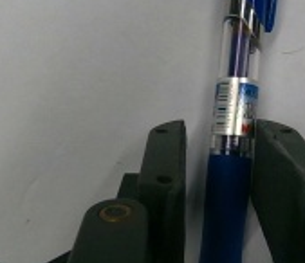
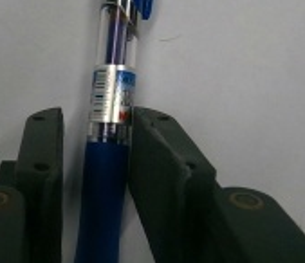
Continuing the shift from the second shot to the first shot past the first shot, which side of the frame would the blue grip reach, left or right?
Right
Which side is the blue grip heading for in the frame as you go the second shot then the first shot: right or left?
Right
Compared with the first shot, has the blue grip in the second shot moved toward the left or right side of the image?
Left
